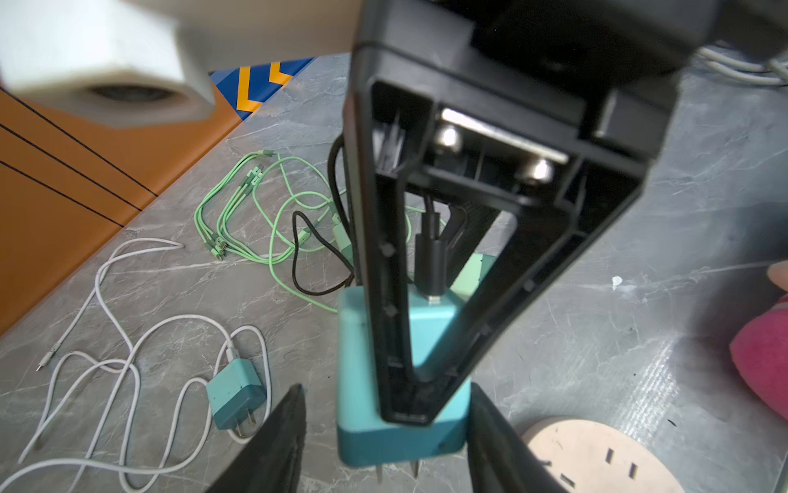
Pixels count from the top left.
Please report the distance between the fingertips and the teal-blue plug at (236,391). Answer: Looks like 23.1 cm.
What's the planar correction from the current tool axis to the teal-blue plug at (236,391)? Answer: It's 14.0 cm left and 14.7 cm down.
